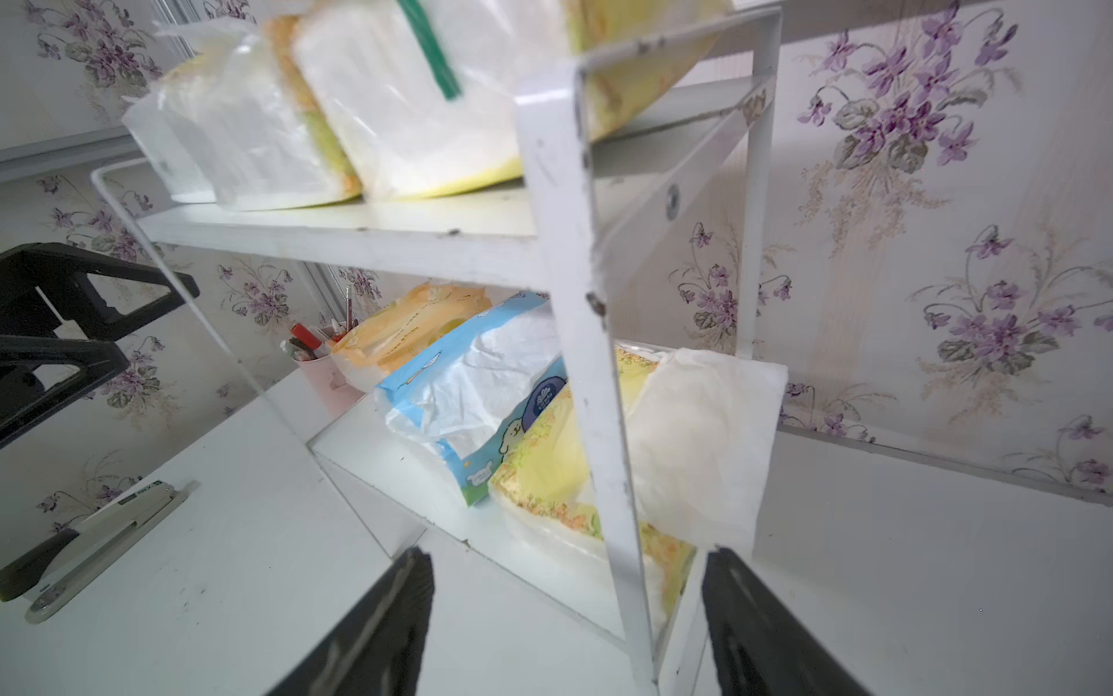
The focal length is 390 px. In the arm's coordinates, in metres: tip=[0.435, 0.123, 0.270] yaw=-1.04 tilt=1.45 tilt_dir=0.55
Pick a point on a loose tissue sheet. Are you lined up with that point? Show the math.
Loose tissue sheet: at (705, 439)
Where the gripper would land if it went straight down: below the image
Error right in the image ≈ 0.061 m
Error up in the image ≈ 0.088 m
Image right, in the arm's axes = (cos(yaw), sin(yaw)) = (cos(-1.04), sin(-1.04)) = (0.506, -0.862)
Image up, in the arm's axes = (-sin(yaw), cos(yaw)) = (0.862, 0.506)
Move = error right × image right + error up × image up = 0.061 × (0.506, -0.862) + 0.088 × (0.862, 0.506) = (0.107, -0.008) m
Goal = tip + move = (0.435, 0.123) + (0.107, -0.008) = (0.542, 0.115) m
Distance to move = √(0.107² + (-0.008)²) = 0.107 m
Lined up (within 0.02 m)? 0.107 ≥ 0.02, so no
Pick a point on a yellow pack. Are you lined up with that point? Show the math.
Yellow pack: at (542, 488)
Where the gripper would land if it went straight down: below the image
Error right in the image ≈ -0.022 m
Error up in the image ≈ 0.075 m
Image right, in the arm's axes = (cos(yaw), sin(yaw)) = (cos(-1.04), sin(-1.04)) = (0.506, -0.862)
Image up, in the arm's axes = (-sin(yaw), cos(yaw)) = (0.862, 0.506)
Move = error right × image right + error up × image up = -0.022 × (0.506, -0.862) + 0.075 × (0.862, 0.506) = (0.054, 0.057) m
Goal = tip + move = (0.435, 0.123) + (0.054, 0.057) = (0.489, 0.180) m
Distance to move = √(0.054² + 0.057²) = 0.079 m
Lined up (within 0.02 m)? 0.079 ≥ 0.02, so no
